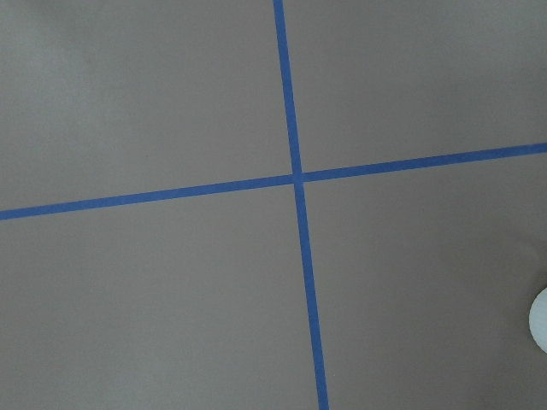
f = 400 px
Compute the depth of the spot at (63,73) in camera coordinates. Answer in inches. 17.4
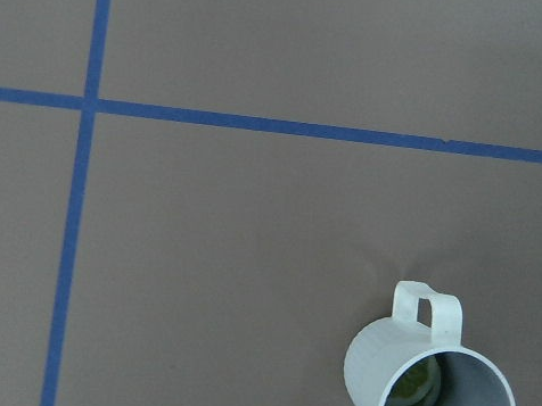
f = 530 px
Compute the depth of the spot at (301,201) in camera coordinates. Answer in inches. 15.6
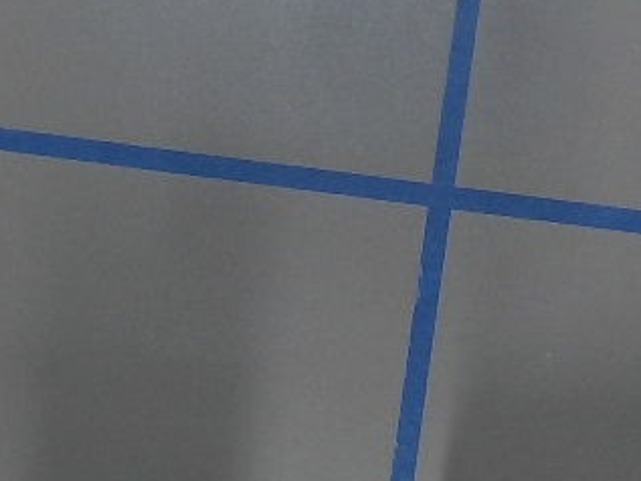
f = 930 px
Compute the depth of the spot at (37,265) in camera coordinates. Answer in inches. 16.1
